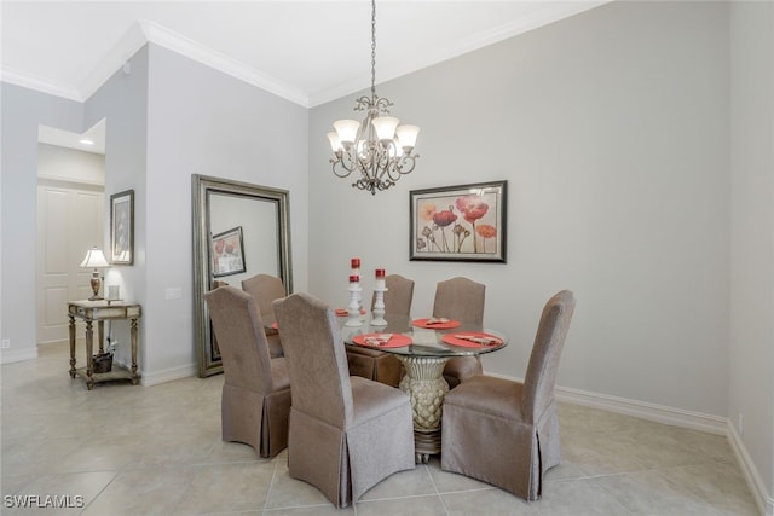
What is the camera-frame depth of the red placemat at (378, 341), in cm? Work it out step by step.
Edge pixels: (352, 340), (411, 340)
True span parallel to the image plane ≈ 35.6 cm
Span in the image = 411 − 352 = 59 px
Focal length ≈ 380 px
Depth = focal length × true span / span in the image = 380 × 35.6 / 59 = 229.3 cm
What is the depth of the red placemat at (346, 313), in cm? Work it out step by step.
Edge pixels: (334, 312), (366, 312)
True span parallel to the image plane ≈ 26.4 cm
Span in the image = 366 − 334 = 32 px
Depth = focal length × true span / span in the image = 380 × 26.4 / 32 = 313.5 cm
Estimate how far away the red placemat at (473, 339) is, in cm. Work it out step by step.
Edge pixels: (442, 339), (502, 339)
True span parallel to the image plane ≈ 36.4 cm
Span in the image = 502 − 442 = 60 px
Depth = focal length × true span / span in the image = 380 × 36.4 / 60 = 230.5 cm
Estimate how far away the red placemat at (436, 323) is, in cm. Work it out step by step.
Edge pixels: (411, 323), (460, 323)
True span parallel to the image plane ≈ 35.2 cm
Span in the image = 460 − 411 = 49 px
Depth = focal length × true span / span in the image = 380 × 35.2 / 49 = 273.0 cm
